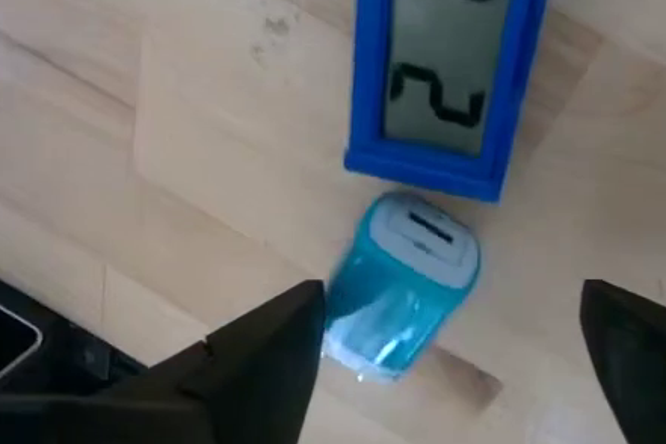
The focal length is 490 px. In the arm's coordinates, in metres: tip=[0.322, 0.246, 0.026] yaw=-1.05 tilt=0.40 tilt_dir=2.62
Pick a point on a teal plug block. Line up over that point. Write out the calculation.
Teal plug block: at (402, 287)
Going straight down, the gripper lands at: (452, 298)
Error right in the picture ≈ -0.010 m
Error up in the picture ≈ 0.005 m
Picture right, in the arm's axes = (cos(yaw), sin(yaw)) = (cos(-1.05), sin(-1.05)) = (0.498, -0.867)
Picture up, in the arm's axes = (-sin(yaw), cos(yaw)) = (0.867, 0.498)
Move = error right × picture right + error up × picture up = -0.010 × (0.498, -0.867) + 0.005 × (0.867, 0.498) = (-0.001, 0.011) m
New position = tip + move = (0.322, 0.246) + (-0.001, 0.011) = (0.321, 0.257) m
Distance to move = √((-0.001)² + 0.011²) = 0.011 m
Lined up before the move (within 0.02 m)? 0.011 < 0.02, so yes
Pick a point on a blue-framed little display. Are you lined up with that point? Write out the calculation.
Blue-framed little display: at (450, 53)
Going straight down, the gripper lands at: (452, 298)
Error right in the picture ≈ -0.006 m
Error up in the picture ≈ 0.050 m
Picture right, in the arm's axes = (cos(yaw), sin(yaw)) = (cos(-1.05), sin(-1.05)) = (0.498, -0.867)
Picture up, in the arm's axes = (-sin(yaw), cos(yaw)) = (0.867, 0.498)
Move = error right × picture right + error up × picture up = -0.006 × (0.498, -0.867) + 0.050 × (0.867, 0.498) = (0.040, 0.030) m
New position = tip + move = (0.322, 0.246) + (0.040, 0.030) = (0.362, 0.276) m
Distance to move = √(0.040² + 0.030²) = 0.050 m
Lined up (within 0.02 m)? 0.050 ≥ 0.02, so no
